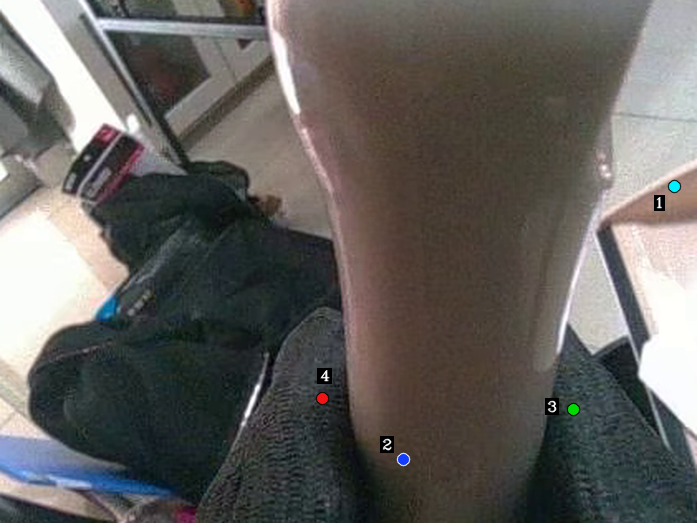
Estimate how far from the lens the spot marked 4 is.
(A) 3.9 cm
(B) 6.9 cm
(B) 6.9 cm
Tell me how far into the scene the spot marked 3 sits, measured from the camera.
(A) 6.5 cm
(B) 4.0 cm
(A) 6.5 cm
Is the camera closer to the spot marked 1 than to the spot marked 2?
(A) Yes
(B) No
(B) No
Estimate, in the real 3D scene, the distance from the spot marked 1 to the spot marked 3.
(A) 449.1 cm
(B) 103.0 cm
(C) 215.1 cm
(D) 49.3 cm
(D) 49.3 cm
